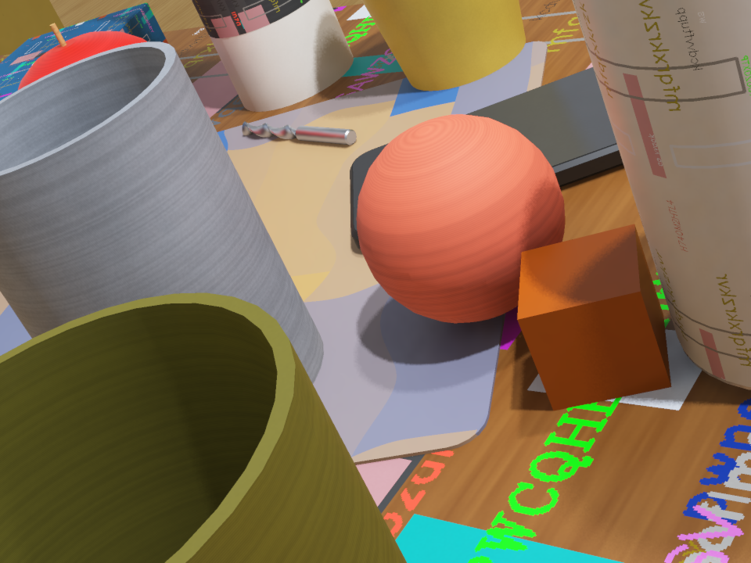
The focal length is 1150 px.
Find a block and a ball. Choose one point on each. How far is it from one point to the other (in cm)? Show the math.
Block: pixel (593, 319), depth ≈ 27.6 cm
Ball: pixel (457, 216), depth ≈ 30.0 cm
Difference across the image ≈ 4.1 cm
Depth difference = 30.0 - 27.6 = 2.4 cm
Total distance = √(difference across the image² + depth difference²) = √(4.1² + 2.4²) = 4.8 cm
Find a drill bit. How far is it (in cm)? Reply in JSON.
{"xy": [303, 133], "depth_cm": 49.6}
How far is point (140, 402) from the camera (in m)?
0.226
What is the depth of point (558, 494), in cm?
26.9
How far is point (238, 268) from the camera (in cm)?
31.8
